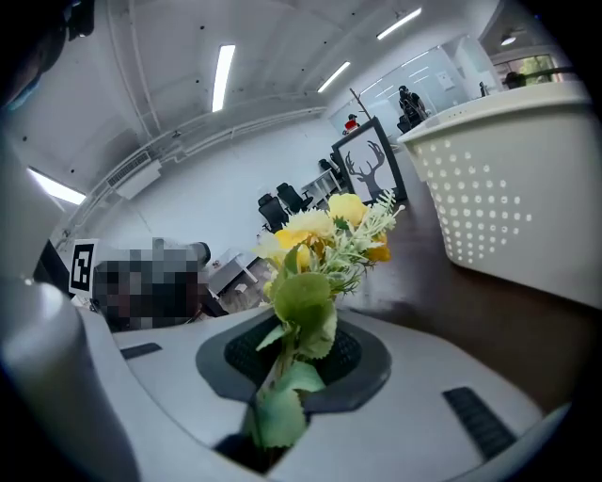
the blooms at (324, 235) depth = 11 centimetres
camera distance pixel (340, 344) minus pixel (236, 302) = -220 centimetres
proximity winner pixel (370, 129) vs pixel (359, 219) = pixel (359, 219)
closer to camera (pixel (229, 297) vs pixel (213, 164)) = pixel (229, 297)
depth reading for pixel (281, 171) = 378 centimetres
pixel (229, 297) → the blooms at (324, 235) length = 311 centimetres
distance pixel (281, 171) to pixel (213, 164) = 183 centimetres
